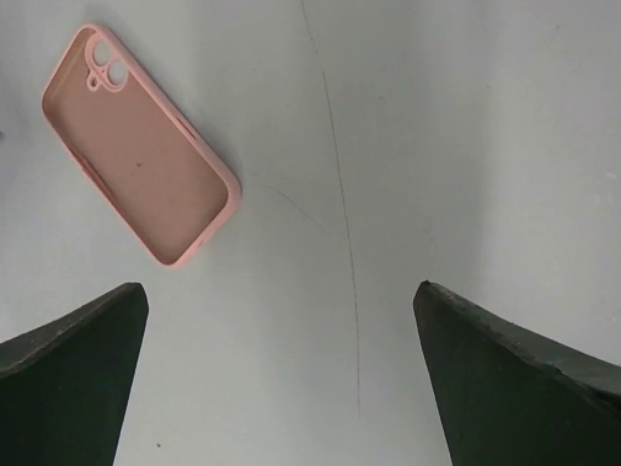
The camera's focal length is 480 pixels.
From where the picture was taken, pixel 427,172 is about 24.1 centimeters away.
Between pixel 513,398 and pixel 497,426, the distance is 1.0 centimeters.
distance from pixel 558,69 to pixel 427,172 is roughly 7.1 centimeters
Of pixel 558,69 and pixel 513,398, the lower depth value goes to pixel 513,398.
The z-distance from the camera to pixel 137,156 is 30.3 centimeters.
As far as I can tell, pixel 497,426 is 9.5 centimeters from the camera.
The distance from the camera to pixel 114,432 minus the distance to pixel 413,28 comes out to -11.4 centimeters.
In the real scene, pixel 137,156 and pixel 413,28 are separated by 18.1 centimeters, point to point.
